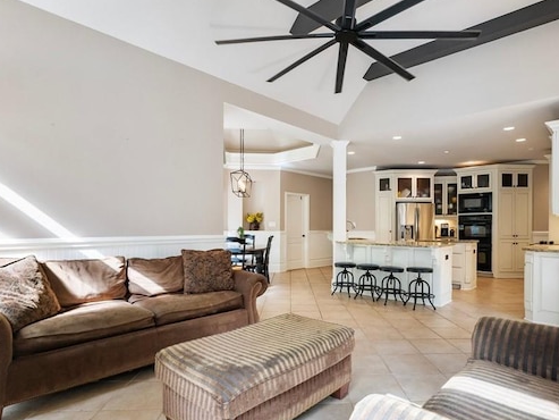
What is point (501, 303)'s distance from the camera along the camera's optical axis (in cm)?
454

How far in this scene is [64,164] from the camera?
3253 millimetres

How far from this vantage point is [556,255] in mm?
3486

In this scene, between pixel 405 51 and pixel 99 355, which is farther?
pixel 405 51

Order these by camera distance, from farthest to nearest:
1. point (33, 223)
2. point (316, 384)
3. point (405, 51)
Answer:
point (405, 51) > point (33, 223) > point (316, 384)

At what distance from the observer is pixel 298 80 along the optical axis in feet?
15.7

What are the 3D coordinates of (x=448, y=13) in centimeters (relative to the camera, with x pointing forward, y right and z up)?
(371, 204, 234)

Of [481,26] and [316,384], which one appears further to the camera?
[481,26]

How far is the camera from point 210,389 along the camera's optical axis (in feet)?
4.82

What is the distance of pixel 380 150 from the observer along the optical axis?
21.2 ft

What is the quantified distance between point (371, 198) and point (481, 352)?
7.06 metres

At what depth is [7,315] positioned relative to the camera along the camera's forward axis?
2.23m

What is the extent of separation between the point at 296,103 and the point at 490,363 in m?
4.52

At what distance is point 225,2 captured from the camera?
3.63 metres

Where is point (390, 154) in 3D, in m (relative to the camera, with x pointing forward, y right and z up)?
(6.82, 2.50, 1.21)

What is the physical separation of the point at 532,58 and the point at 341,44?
8.88 ft

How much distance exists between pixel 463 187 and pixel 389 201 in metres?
1.81

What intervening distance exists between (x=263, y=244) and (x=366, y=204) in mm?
3032

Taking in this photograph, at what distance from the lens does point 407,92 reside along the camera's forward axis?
4.84 metres

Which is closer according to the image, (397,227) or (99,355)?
(99,355)

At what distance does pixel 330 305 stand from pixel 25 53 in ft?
14.5

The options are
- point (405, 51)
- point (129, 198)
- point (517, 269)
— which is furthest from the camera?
point (517, 269)

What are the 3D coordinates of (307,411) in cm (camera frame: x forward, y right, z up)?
(199, 20, -133)
